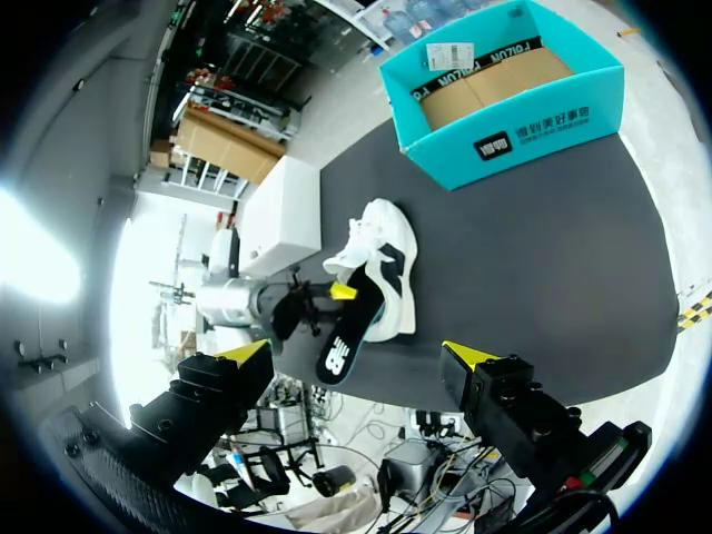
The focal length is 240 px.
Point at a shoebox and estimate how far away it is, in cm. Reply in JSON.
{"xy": [505, 88], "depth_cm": 31.7}
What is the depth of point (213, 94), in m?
2.192
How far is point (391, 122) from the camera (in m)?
0.561
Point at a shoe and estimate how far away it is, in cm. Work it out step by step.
Pixel: (382, 244)
Edges: (352, 219), (414, 331)
Apparent span = sqrt((414 - 352)^2 + (331 - 219)^2) = 128 px
True span: about 25.1 cm
Distance from the camera = focal length * true span / apparent span = 240 * 25.1 / 128 = 47.1 cm
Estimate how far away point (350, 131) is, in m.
2.102
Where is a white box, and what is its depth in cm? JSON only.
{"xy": [280, 233], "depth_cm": 60.1}
